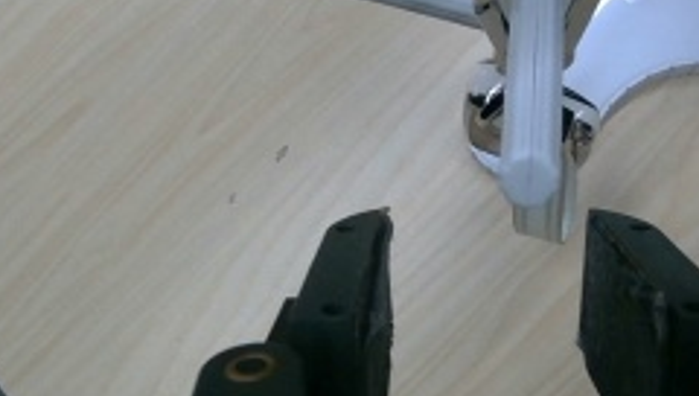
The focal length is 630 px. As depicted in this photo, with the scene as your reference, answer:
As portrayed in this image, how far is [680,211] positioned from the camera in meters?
0.262

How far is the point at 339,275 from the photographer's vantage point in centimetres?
8.6

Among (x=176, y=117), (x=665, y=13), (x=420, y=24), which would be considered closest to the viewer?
(x=665, y=13)

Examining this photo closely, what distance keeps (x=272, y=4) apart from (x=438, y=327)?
0.178 m

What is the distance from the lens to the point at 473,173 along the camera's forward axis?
288 mm

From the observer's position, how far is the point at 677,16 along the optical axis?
10.12 inches

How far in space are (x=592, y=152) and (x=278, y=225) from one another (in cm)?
15.2

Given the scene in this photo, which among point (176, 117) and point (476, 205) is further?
point (176, 117)

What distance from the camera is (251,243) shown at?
314 millimetres

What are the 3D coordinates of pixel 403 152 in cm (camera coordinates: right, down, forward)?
(2.6, -2.1, 29.8)

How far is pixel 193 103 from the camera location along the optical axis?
32.8 cm

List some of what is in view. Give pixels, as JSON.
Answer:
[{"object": "white peg", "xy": [534, 97]}]

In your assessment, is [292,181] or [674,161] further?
[292,181]

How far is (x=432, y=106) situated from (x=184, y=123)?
12.5 centimetres

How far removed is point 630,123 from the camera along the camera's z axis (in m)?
0.271

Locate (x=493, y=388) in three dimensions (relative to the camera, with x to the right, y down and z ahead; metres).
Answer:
(0.065, 0.086, 0.277)

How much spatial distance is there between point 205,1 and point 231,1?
0.014 m

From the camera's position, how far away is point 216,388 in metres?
0.068
